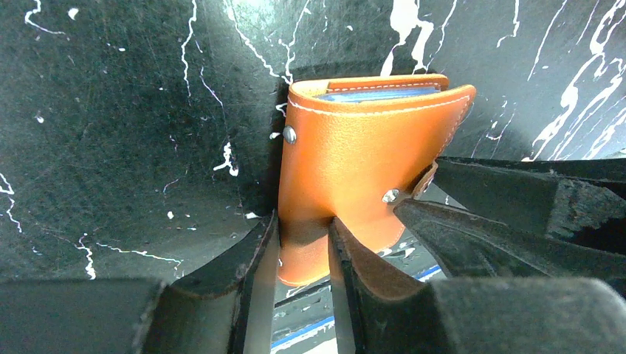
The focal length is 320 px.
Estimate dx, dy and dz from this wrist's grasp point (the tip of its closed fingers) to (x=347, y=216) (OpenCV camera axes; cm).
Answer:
(2.1, -0.1, -0.4)

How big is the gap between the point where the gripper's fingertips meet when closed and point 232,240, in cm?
3.4

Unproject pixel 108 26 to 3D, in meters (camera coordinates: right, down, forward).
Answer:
(-0.047, -0.036, 0.075)

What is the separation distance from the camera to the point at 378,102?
0.105m

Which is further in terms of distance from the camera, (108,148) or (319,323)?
(319,323)

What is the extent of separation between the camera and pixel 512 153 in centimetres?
21.9

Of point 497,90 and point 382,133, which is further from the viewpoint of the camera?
point 497,90

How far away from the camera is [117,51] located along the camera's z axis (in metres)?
0.079

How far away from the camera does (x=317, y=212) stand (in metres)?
0.133

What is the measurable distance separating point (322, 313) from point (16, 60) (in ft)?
0.854

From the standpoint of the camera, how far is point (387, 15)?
105mm

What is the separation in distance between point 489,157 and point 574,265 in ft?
0.416

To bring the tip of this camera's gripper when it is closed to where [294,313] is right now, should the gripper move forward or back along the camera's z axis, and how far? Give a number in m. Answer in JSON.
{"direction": "forward", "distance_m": 0.097}

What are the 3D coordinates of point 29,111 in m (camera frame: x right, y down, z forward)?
(-0.070, -0.017, 0.079)

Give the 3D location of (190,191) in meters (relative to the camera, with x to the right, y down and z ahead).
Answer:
(-0.044, 0.004, 0.119)

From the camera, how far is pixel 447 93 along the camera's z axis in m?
0.117

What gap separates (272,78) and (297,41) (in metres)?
0.014

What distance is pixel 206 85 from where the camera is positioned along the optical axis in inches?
3.73

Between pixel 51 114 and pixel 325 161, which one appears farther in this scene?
pixel 325 161

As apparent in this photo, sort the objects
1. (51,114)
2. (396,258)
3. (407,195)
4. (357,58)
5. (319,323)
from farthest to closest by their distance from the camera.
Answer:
(319,323), (396,258), (407,195), (357,58), (51,114)

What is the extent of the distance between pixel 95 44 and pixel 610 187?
0.549ft

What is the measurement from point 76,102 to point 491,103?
17.9cm

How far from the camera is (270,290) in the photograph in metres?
0.108

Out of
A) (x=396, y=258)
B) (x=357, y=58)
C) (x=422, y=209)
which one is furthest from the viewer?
(x=396, y=258)

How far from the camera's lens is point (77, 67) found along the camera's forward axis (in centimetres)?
7.8

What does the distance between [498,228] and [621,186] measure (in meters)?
0.044

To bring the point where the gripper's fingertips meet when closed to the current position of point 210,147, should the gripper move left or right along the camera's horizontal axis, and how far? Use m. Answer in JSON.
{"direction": "left", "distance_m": 0.031}
